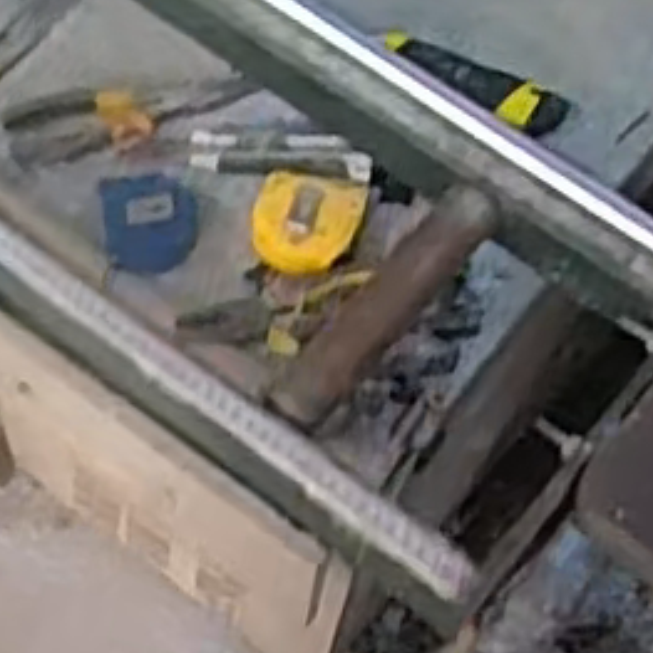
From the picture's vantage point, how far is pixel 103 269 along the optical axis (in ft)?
3.143

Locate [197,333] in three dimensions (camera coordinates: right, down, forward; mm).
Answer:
(-84, 5, 943)

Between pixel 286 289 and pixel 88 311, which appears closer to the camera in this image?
pixel 88 311

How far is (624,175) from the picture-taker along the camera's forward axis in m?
1.047

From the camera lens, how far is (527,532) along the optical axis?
83.4cm

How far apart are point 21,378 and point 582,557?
0.421 m

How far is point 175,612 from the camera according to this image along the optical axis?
59.99 inches

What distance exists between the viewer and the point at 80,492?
4.758 feet

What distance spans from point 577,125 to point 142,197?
317 millimetres

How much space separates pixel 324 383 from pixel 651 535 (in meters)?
0.206

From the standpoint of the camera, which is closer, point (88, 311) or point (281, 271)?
point (88, 311)

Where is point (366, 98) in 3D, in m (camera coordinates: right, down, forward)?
(0.025, -0.147, 0.953)

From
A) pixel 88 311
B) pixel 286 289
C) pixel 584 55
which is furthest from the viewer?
pixel 584 55

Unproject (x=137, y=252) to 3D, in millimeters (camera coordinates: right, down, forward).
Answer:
(-126, -50, 962)

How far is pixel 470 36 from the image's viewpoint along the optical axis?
3.625ft

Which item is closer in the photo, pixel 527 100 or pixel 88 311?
pixel 88 311

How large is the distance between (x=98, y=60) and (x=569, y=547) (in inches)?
18.59

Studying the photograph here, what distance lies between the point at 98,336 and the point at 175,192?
161 millimetres

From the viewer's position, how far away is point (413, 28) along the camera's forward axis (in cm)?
110.2

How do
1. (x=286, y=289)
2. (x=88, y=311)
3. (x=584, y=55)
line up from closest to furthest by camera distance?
1. (x=88, y=311)
2. (x=286, y=289)
3. (x=584, y=55)

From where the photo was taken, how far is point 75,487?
1447 mm

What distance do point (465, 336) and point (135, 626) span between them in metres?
0.710

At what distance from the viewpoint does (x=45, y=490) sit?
152.2 centimetres
